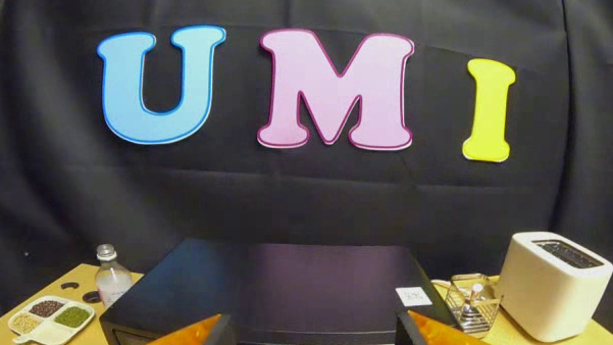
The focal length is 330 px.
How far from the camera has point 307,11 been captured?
69.3 centimetres

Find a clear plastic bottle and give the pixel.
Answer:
(112, 274)

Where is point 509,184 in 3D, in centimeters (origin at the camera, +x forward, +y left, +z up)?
(80.9, -56.4, -3.3)

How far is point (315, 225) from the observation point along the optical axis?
77.0 cm

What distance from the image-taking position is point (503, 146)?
792 mm

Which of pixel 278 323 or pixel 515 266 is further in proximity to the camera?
pixel 515 266

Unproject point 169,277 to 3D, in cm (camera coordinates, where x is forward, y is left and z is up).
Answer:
(33.7, 15.5, -13.3)

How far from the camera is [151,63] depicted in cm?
67.4

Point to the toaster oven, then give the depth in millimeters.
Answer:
(274, 323), 265 millimeters

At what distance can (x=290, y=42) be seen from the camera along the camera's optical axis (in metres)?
0.702

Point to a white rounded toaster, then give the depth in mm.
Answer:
(554, 284), 382 mm

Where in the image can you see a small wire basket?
(471, 304)

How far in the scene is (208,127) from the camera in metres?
0.717

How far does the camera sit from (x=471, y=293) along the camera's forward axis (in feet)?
1.587

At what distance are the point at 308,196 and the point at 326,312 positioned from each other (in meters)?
0.485

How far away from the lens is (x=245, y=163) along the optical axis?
0.738 metres

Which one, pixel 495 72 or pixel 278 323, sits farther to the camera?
pixel 495 72

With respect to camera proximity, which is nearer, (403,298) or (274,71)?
(403,298)

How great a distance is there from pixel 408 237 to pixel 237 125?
515 millimetres

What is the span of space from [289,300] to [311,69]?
58.1 centimetres

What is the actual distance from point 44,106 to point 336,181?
0.774 m

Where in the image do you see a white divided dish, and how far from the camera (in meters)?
[51, 319], 0.417 meters
